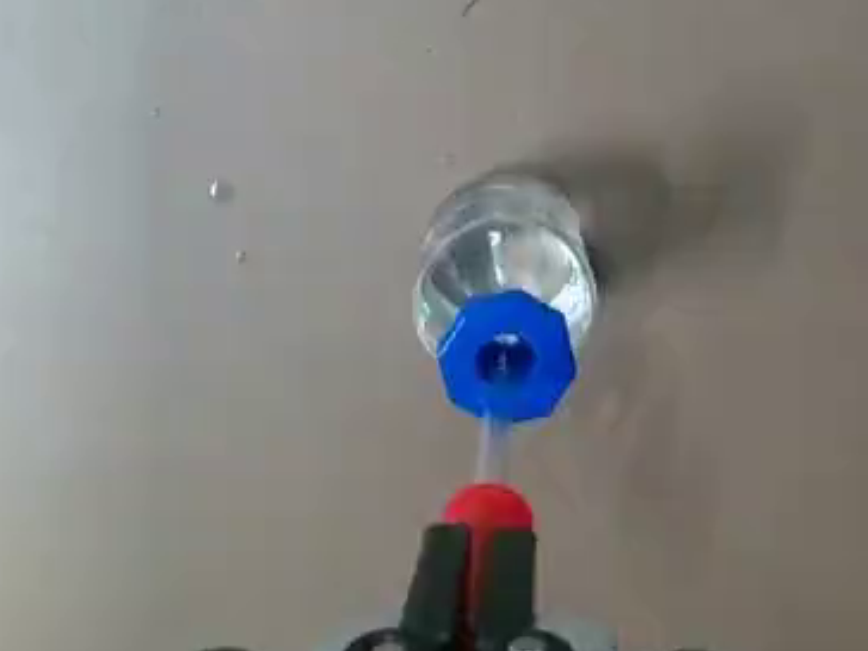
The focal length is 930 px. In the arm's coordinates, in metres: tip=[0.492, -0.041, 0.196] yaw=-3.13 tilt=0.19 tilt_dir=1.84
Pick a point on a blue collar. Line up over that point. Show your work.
Blue collar: pixel (501, 356)
Going straight down, the gripper lands at: (486, 360)
Offset right in the picture ≈ 0.004 m
Offset up in the picture ≈ -0.002 m
Picture right, in the arm's axes = (cos(yaw), sin(yaw)) = (cos(-3.13), sin(-3.13)) = (-1.000, -0.012)
Picture up, in the arm's axes = (-sin(yaw), cos(yaw)) = (0.012, -1.000)
Move = offset right * picture right + offset up * picture up = 0.004 * (-1.000, -0.012) + (-0.002) * (0.012, -1.000) = (-0.004, 0.002) m
Target = tip + move = (0.492, -0.041) + (-0.004, 0.002) = (0.488, -0.039) m
Length of the move = sqrt((-0.004)^2 + 0.002^2) = 0.004 m
Lined up before moving (within 0.02 m)? 0.004 < 0.02, so yes
